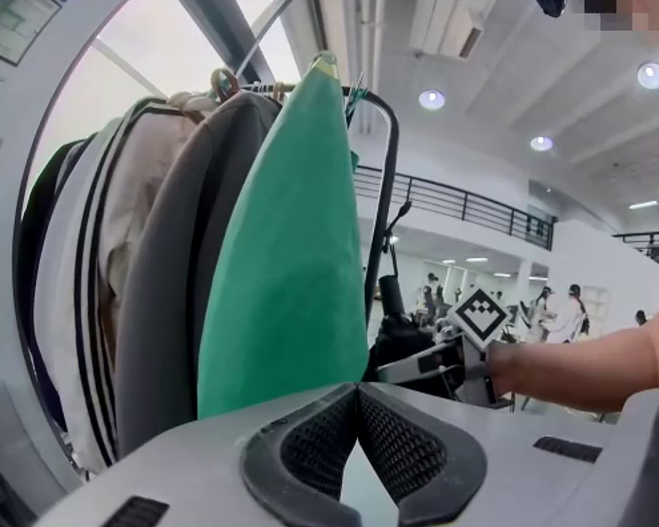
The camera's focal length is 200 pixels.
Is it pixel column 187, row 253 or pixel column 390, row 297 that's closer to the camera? pixel column 187, row 253
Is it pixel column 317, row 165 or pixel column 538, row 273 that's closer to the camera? pixel column 317, row 165
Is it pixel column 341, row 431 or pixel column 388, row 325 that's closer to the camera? pixel column 341, row 431
